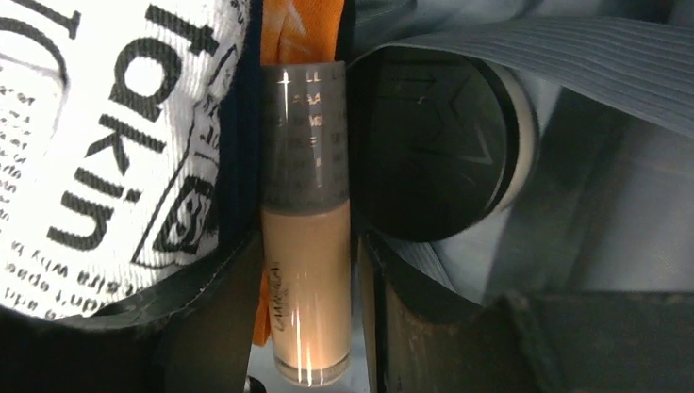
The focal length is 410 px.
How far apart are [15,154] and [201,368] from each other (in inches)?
2.25

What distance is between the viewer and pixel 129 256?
8.5 cm

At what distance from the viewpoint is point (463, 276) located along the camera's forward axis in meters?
0.152

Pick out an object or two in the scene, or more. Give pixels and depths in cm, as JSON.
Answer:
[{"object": "grey strap", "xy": [589, 57], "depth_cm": 9.7}]

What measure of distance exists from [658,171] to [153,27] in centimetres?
11.3

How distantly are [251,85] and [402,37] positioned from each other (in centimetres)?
5.4

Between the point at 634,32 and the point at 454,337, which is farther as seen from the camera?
the point at 634,32

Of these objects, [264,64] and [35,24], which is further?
[264,64]

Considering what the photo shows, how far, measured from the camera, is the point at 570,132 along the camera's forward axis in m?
0.115

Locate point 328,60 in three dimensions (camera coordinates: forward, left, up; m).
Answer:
(0.127, 0.006, 0.043)

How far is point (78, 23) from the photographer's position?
70mm

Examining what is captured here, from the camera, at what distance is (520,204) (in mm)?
132

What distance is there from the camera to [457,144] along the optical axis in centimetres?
11.6

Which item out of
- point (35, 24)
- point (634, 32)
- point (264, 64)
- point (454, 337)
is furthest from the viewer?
point (264, 64)

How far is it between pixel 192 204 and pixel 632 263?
0.342 feet

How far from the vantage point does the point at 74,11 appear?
70mm

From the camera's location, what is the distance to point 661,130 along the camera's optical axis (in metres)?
0.095

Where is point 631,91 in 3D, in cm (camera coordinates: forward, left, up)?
(9.1, -6.2, 2.3)
